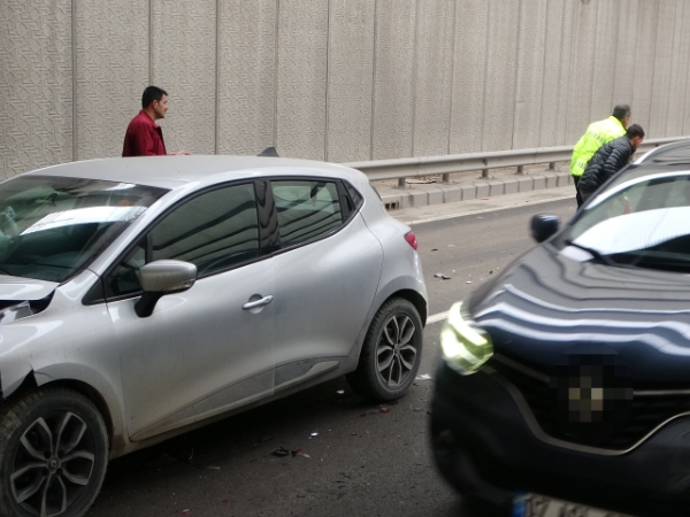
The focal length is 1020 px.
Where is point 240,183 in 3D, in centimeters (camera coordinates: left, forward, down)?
(58, 568, -42)

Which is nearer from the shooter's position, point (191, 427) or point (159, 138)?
point (191, 427)

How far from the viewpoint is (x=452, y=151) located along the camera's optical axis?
20.3 meters

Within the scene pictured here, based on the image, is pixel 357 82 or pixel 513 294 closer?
pixel 513 294

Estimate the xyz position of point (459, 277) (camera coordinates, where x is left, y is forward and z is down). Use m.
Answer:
(-1.25, 11.18, 0.21)

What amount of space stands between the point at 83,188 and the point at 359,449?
2129 millimetres

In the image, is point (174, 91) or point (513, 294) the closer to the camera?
point (513, 294)

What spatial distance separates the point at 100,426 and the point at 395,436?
6.74ft

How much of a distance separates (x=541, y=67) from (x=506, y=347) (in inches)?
763

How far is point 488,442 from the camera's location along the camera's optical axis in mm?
3953

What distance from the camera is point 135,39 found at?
13.7 meters

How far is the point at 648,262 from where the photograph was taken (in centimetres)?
486

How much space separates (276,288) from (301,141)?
1138 centimetres

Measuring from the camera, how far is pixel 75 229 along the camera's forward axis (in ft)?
16.5

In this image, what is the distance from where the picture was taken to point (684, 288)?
4.43 m

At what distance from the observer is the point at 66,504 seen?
4507mm

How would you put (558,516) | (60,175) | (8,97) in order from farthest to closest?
(8,97) > (60,175) > (558,516)

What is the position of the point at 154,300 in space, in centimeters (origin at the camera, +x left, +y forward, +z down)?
(90, 480, 20)

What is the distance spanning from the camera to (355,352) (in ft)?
20.4

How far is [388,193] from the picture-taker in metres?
17.0

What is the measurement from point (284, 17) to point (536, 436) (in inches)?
522

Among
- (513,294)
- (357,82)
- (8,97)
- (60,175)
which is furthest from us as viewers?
(357,82)

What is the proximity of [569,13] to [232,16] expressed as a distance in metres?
10.7
